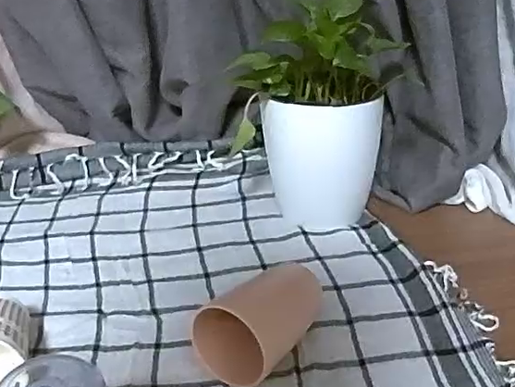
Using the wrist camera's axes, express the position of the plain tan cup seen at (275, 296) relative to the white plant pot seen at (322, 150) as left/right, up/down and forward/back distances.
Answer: 7.2 centimetres left, 14.7 centimetres down, 13.6 centimetres back
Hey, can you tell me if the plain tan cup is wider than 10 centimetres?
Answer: no
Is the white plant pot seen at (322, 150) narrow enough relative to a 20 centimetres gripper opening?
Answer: yes
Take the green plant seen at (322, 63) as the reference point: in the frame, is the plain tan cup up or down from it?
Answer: down
